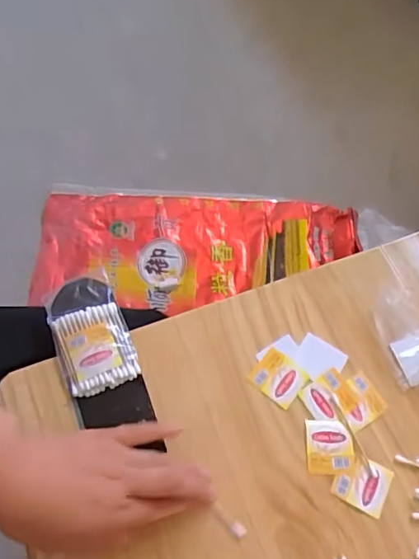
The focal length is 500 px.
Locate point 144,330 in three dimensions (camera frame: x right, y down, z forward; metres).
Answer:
(-0.059, 0.046, 0.463)

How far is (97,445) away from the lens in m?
0.375

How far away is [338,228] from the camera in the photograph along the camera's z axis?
44.08 inches

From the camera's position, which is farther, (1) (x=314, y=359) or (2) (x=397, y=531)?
(1) (x=314, y=359)

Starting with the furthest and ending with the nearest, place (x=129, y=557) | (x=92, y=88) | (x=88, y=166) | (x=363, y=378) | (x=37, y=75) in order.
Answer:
(x=88, y=166)
(x=92, y=88)
(x=37, y=75)
(x=363, y=378)
(x=129, y=557)

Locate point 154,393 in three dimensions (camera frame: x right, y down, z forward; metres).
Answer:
(-0.046, 0.097, 0.433)

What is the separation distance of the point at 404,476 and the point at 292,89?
1038 mm

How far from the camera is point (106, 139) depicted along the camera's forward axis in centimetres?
117.4

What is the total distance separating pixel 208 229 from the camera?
1.142m

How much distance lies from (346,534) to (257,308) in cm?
19.9

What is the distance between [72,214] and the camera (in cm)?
111.9

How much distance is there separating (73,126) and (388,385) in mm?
904

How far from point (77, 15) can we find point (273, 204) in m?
0.565

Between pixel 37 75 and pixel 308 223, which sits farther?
pixel 308 223

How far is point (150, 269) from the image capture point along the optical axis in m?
1.082

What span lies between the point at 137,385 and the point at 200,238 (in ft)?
2.389

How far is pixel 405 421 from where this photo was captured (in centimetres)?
43.5

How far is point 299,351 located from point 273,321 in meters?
0.038

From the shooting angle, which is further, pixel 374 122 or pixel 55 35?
pixel 374 122

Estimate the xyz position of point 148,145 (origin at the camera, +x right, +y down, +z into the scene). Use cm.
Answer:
(-14.9, -33.1, 123.2)

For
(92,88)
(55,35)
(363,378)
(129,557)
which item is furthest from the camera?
(92,88)

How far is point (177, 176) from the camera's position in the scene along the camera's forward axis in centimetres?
131.9

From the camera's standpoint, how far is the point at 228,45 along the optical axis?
1.187m
